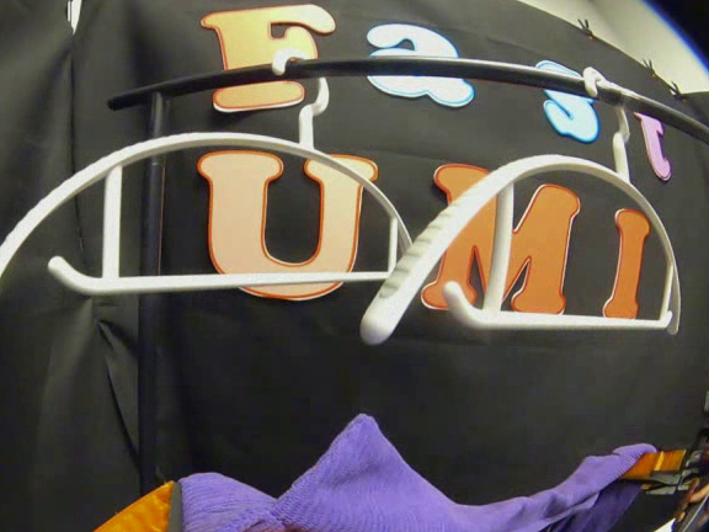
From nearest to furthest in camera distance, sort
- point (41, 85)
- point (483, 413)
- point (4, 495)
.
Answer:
point (4, 495) < point (41, 85) < point (483, 413)

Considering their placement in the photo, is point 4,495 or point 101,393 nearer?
point 4,495

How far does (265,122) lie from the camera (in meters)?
0.732

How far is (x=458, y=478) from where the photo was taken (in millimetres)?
842

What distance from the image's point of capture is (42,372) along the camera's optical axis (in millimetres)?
538

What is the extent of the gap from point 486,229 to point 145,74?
80.9cm

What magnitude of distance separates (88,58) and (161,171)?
0.748m

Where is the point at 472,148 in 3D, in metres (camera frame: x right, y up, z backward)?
(0.268, 0.272, -0.777)

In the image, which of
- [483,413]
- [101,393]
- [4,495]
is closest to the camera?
[4,495]

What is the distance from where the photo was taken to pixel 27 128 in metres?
0.501

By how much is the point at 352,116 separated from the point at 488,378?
2.201 feet

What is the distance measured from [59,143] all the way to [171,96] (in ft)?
1.859

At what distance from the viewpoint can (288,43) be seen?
72.7 centimetres

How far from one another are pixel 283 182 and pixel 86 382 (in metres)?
0.652

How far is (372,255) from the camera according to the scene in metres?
0.775

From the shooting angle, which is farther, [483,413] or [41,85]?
[483,413]

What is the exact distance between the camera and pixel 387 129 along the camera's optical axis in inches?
29.82

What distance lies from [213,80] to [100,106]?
635mm

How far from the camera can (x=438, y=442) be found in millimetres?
826

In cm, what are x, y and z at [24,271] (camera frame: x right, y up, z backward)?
(-56.3, 0.2, -50.5)

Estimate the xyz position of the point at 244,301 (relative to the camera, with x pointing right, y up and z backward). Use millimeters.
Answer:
(-221, -80, -767)

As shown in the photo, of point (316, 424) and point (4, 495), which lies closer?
point (4, 495)

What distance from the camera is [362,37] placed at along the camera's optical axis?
750mm
